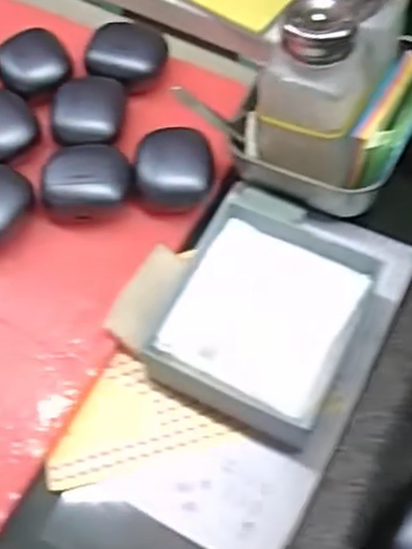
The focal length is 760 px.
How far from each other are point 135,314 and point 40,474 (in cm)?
10.1

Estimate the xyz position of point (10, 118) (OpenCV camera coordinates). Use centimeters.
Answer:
(-13.1, -10.5, 50.1)

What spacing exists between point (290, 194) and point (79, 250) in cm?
13.7

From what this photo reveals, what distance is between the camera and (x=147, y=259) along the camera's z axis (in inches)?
18.23

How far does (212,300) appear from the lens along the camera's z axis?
1.447ft

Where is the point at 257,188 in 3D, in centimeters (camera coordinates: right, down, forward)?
(3.3, -5.5, 48.8)

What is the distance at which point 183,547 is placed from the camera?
399mm

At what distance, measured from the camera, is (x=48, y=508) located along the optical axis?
1.338 ft

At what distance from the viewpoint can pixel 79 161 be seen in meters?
0.474

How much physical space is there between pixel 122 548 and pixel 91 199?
0.204m

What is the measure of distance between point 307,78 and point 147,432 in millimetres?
214

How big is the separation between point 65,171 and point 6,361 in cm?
12.1

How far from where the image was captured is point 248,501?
1.337ft

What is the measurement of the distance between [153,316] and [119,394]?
0.165 ft

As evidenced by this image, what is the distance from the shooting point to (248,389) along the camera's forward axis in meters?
0.419

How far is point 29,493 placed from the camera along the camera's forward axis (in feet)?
1.349

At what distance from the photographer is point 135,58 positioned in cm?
52.0

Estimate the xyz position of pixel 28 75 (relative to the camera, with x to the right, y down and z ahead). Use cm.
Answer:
(-12.4, -13.9, 51.9)
